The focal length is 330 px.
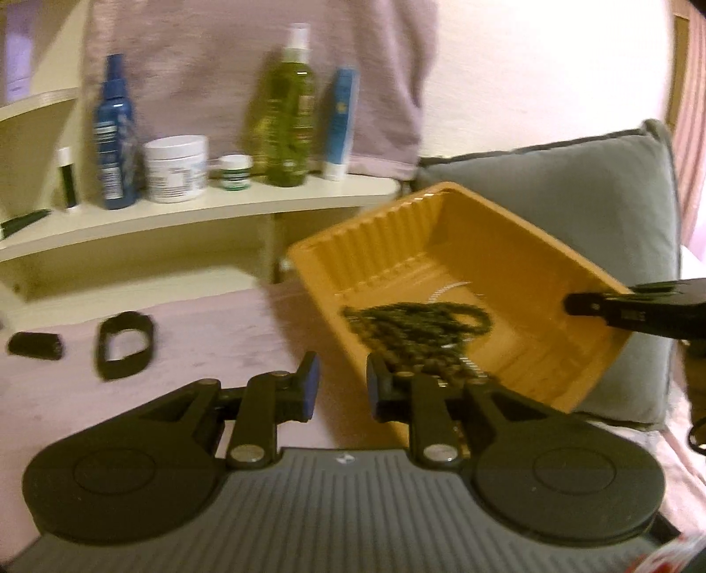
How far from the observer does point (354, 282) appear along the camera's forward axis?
1.159ft

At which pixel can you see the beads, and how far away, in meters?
(415, 326), 0.255 meters

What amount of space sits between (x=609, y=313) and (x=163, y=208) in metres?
0.37

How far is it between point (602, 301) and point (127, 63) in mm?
466

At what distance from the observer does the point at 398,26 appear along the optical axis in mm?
312

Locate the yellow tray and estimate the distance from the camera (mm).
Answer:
[397, 247], 363 mm

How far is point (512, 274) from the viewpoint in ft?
0.98

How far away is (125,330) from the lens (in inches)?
10.00

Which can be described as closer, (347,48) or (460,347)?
(460,347)

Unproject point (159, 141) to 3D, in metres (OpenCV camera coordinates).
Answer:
(-0.184, -0.140, 0.264)

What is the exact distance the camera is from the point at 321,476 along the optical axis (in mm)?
54

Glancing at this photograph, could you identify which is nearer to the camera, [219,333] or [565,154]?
[219,333]

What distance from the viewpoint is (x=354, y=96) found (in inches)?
12.69

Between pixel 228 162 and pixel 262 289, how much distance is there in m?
0.14

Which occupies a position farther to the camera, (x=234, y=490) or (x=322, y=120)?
(x=322, y=120)

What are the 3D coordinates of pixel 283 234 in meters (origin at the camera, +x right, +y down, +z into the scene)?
(-0.065, -0.051, 0.338)

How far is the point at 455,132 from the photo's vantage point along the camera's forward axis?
1.658ft

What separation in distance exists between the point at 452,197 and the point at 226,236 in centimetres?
27.6

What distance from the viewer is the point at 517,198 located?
1.103 feet
